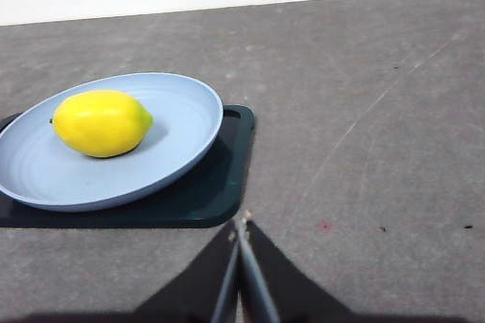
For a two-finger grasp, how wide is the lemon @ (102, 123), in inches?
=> Approximately 2.2 in
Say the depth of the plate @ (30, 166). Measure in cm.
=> Approximately 36.7 cm
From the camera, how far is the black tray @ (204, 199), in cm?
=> Approximately 31.4 cm
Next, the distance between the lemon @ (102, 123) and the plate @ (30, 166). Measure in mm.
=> Approximately 83 mm
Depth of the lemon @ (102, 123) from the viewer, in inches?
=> Approximately 13.4 in
